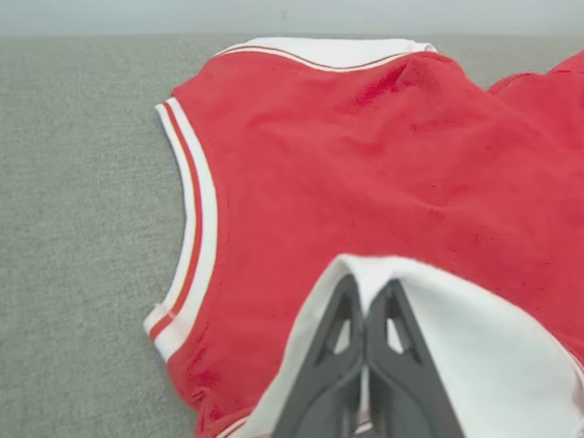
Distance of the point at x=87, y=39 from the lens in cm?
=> 34.1 centimeters
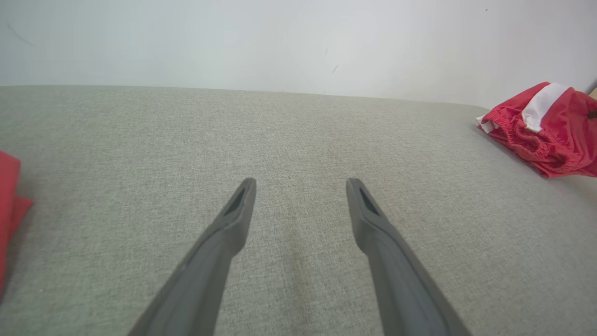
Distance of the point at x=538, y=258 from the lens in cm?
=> 18.4 centimeters
